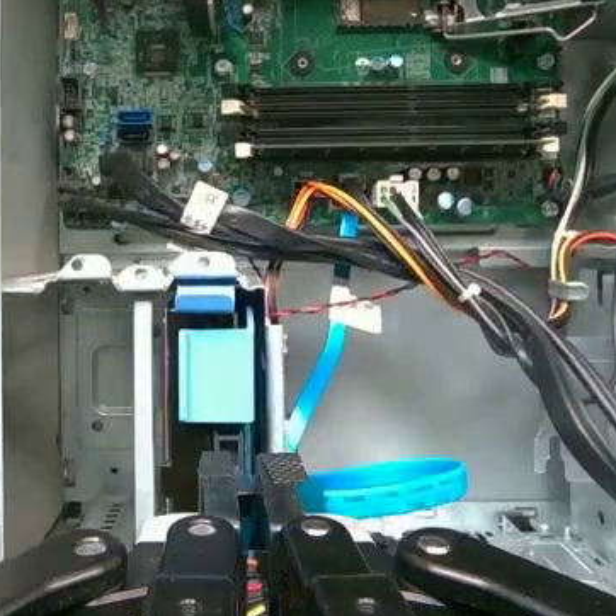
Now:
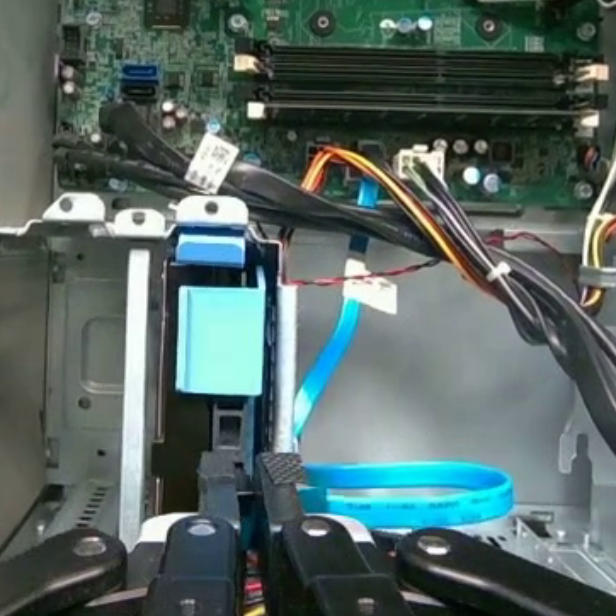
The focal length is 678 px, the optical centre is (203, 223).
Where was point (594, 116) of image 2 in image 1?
[554, 142]
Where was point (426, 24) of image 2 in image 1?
[397, 61]
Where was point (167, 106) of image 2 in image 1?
[161, 148]
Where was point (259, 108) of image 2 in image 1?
[246, 147]
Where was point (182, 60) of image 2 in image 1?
[174, 104]
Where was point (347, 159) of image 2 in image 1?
[329, 193]
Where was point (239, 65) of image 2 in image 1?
[226, 109]
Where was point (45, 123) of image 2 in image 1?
[49, 168]
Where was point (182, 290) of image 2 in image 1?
[182, 333]
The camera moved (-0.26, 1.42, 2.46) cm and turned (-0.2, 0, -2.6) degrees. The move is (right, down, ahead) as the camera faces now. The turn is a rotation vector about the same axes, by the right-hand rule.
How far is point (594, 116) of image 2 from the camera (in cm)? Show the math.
In image 1: (554, 142)
Lens distortion: small
Without the rotation = (554, 142) rotated by (0.2, 0, 2.6) degrees = (558, 156)
Shift in y = 156 - 116 = 40 px
Pixels from centre = 156 - 223 = -67 px
Depth = (focal length · move down - pixels from centre · move ahead) / shift = (678 · 1.42 - (-67) · 2.46) / 40 = (962.76 - (-164.82)) / 40 = 1127.58 / 40 = 28.2 cm
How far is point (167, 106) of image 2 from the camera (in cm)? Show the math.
In image 1: (161, 148)
Lens distortion: small
Without the rotation = (161, 148) rotated by (0.2, 0, 2.6) degrees = (164, 144)
Shift in y = 144 - 106 = 38 px
Pixels from centre = 144 - 223 = -79 px
Depth = (focal length · move down - pixels from centre · move ahead) / shift = (678 · 1.42 - (-79) · 2.46) / 38 = (962.76 - (-194.34)) / 38 = 1157.1 / 38 = 30.4 cm
